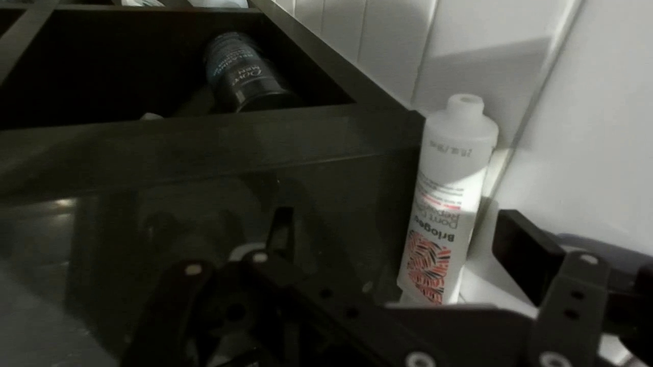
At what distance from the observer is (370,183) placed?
0.179 meters

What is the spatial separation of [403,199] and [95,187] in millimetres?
138

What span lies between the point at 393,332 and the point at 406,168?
11.6 centimetres

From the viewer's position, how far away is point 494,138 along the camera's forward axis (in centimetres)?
14.9

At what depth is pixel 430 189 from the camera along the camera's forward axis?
0.165 metres

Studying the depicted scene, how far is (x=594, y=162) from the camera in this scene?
0.415 ft

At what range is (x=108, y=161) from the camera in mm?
145

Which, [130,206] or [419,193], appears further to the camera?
[419,193]

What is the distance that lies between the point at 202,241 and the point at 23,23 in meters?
0.260

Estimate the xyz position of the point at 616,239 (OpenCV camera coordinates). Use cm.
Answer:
(9.6, 1.8, 12.4)

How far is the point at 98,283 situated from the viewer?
0.154 m

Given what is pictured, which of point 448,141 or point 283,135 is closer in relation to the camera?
point 448,141

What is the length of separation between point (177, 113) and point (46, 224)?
31.5 centimetres

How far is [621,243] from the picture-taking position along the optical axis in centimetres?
12.2

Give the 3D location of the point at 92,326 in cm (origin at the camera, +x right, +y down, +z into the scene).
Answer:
(-10.4, 6.4, 16.7)

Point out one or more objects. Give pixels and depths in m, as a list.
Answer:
- white tube (448,188): 0.157 m
- tiled wall (587,132): 0.127 m
- dark Dove Men container (245,73): 0.299 m

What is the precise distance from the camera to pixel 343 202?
0.592 ft

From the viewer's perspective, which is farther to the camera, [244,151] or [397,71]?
[397,71]
